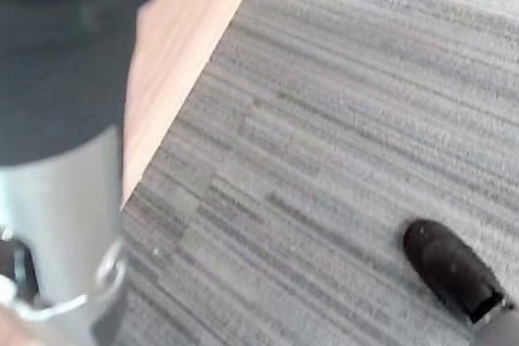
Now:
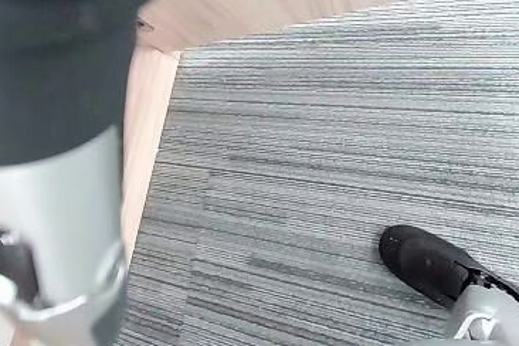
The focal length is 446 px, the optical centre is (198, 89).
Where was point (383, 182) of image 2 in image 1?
[431, 174]
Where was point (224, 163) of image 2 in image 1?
[271, 97]
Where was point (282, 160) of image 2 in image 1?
[332, 116]
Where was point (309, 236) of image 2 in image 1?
[336, 196]
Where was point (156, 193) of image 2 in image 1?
[195, 101]
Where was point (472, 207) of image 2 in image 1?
[515, 233]
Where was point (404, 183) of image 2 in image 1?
[453, 184]
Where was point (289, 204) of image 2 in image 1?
[325, 160]
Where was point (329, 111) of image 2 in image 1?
[402, 85]
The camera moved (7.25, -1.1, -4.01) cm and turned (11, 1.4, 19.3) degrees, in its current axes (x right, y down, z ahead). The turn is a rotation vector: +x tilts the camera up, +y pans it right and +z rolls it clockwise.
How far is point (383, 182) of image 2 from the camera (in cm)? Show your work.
Match in image 1: (431, 174)
Lens distortion: small
Corrected for the turn = (431, 174) rotated by (-11, -1.4, -19.3) degrees = (456, 179)
Disparity in x = 456 − 383 = 73 px
Pixels from centre = 456 − 198 = 258 px
Depth = (focal length × move right − pixels from centre × move ahead) / disparity = (446 × 7.25 − 258 × (-4.01)) / 73 = (3233.5 − (-1034.58)) / 73 = 4268.08 / 73 = 58.5 cm
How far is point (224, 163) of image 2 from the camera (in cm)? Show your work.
Match in image 1: (271, 97)
Lens distortion: small
Corrected for the turn = (271, 97) rotated by (-11, -1.4, -19.3) degrees = (274, 159)
Disparity in x = 274 − 224 = 50 px
Pixels from centre = 274 − 198 = 76 px
Depth = (focal length × move right − pixels from centre × move ahead) / disparity = (446 × 7.25 − 76 × (-4.01)) / 50 = (3233.5 − (-304.76)) / 50 = 3538.26 / 50 = 70.8 cm
